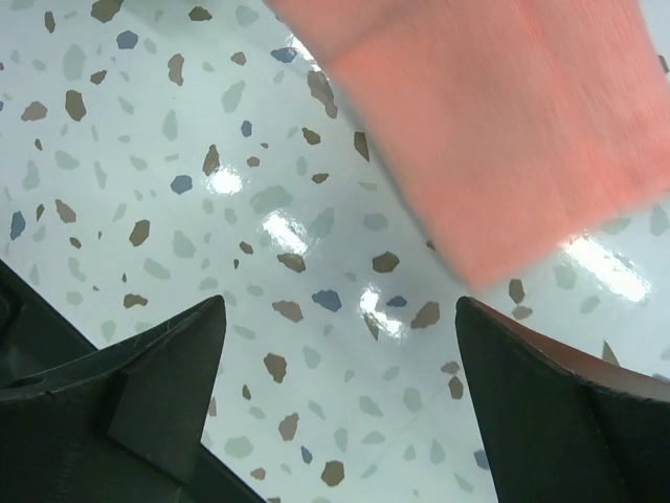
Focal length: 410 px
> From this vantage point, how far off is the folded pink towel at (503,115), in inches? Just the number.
8.4
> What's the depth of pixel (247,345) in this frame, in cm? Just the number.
26.8
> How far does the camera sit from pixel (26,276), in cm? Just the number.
29.9
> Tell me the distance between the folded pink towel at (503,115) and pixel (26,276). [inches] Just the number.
13.3
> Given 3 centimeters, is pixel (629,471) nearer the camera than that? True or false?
false
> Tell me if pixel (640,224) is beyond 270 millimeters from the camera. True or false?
false
